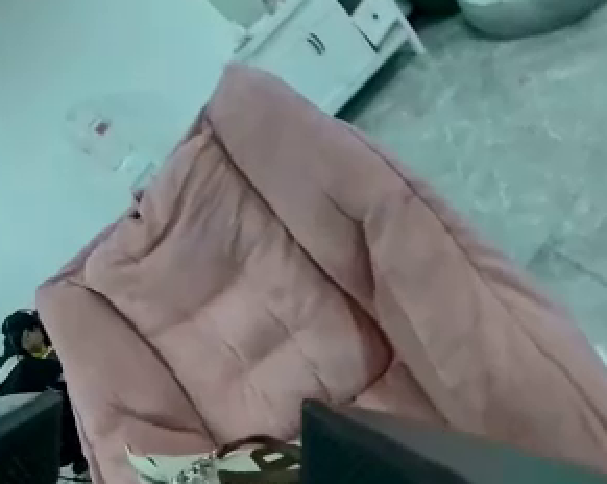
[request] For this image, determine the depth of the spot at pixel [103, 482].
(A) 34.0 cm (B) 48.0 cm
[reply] (A) 34.0 cm
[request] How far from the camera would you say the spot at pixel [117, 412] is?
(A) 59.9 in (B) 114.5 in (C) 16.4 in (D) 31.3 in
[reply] (C) 16.4 in
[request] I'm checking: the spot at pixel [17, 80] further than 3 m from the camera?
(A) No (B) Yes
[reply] (A) No
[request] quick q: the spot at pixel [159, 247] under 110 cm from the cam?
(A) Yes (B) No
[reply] (A) Yes
